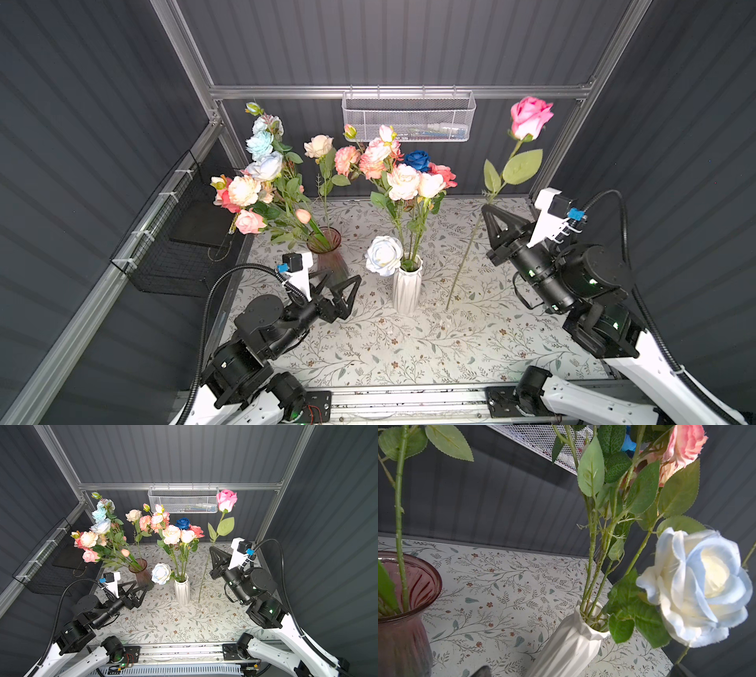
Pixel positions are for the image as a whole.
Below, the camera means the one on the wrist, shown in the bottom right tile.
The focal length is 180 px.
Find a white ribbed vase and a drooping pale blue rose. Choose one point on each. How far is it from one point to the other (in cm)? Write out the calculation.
White ribbed vase: pixel (565, 655), depth ≈ 28.9 cm
Drooping pale blue rose: pixel (698, 587), depth ≈ 11.2 cm
Difference in the image plane ≈ 15.2 cm
Depth difference = 28.9 - 11.2 = 17.7 cm
Total distance = √(difference in the image plane² + depth difference²) = √(15.2² + 17.7²) = 23.3 cm
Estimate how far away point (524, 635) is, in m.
0.47
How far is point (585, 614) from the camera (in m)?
0.30
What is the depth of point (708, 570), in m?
0.12
